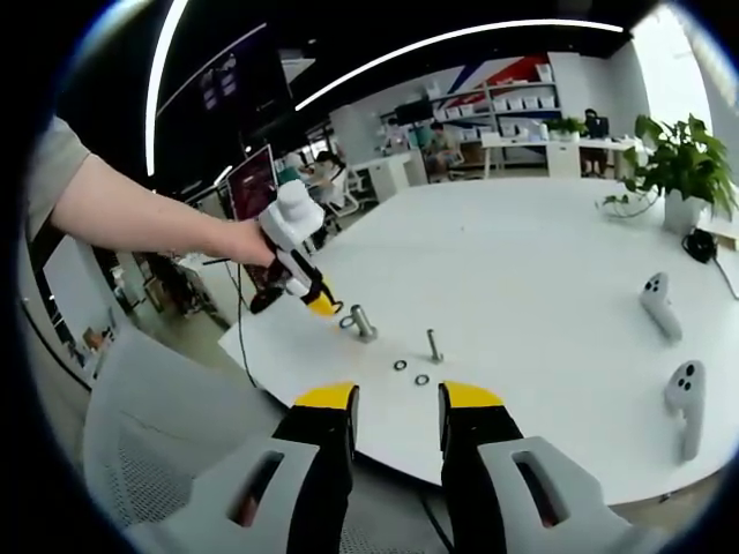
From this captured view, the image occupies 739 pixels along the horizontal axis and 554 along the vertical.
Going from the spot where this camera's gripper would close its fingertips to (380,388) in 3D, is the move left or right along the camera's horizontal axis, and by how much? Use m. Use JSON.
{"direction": "left", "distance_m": 0.022}

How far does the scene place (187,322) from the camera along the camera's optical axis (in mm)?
2705

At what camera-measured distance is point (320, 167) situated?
8.530 feet

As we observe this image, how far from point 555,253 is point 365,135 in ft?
20.680

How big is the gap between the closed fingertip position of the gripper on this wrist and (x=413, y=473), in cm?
17.1

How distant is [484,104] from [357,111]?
3288mm

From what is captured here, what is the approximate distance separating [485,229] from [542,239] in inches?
6.57

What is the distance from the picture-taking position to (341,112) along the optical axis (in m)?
5.233

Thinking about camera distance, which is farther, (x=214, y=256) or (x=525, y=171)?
(x=525, y=171)

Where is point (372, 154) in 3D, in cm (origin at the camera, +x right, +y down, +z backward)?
(-40.9, -313.7, -567.6)

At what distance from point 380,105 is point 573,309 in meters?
6.515

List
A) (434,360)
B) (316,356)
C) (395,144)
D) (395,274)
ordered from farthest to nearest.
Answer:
1. (395,144)
2. (395,274)
3. (316,356)
4. (434,360)

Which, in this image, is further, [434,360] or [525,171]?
[525,171]

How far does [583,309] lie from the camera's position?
0.296 metres

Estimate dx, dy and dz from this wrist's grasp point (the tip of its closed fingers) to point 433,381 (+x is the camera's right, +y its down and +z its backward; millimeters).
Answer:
(48, 82, -171)

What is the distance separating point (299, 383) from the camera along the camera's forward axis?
1.170 ft

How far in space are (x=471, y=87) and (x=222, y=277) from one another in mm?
5687

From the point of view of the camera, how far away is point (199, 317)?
2681 mm

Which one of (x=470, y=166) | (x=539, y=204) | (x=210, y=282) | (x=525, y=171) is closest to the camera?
(x=539, y=204)

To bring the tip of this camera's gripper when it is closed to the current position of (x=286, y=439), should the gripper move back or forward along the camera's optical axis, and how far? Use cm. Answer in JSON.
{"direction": "back", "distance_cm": 6.7}

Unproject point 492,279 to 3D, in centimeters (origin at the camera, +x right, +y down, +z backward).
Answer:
(19.8, 0.5, -43.7)

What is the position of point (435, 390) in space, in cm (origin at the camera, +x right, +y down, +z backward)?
(6.1, 14.6, -28.6)

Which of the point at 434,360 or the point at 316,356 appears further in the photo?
the point at 316,356

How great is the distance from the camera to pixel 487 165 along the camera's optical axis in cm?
281.2

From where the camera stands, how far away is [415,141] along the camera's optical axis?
384.0 cm

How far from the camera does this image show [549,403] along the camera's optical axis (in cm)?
21.2

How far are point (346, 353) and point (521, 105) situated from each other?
5584mm
